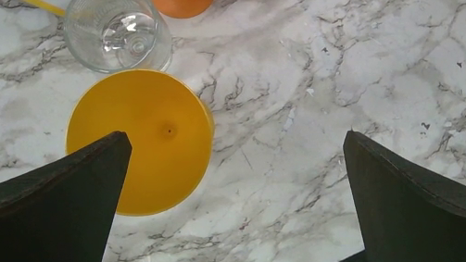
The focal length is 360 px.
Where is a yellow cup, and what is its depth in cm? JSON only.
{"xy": [164, 118], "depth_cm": 24.6}
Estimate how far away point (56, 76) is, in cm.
36.4
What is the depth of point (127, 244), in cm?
36.1
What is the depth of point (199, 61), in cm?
37.7
